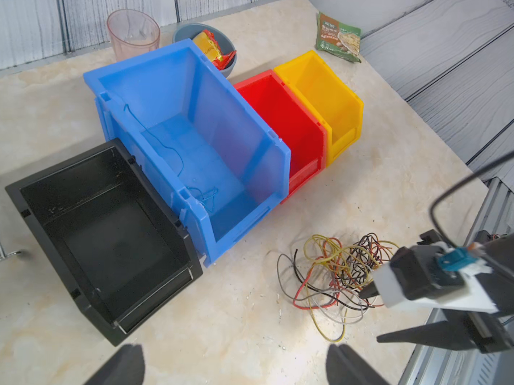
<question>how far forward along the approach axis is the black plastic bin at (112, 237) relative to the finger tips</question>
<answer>roughly 20.3 centimetres</answer>
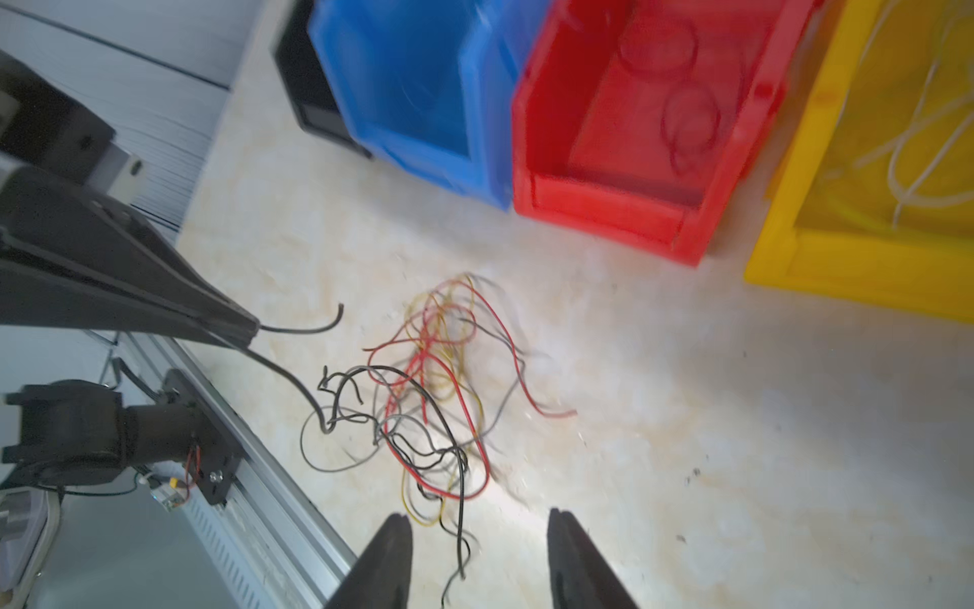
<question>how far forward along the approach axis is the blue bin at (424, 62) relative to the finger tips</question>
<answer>roughly 29.4 centimetres</answer>
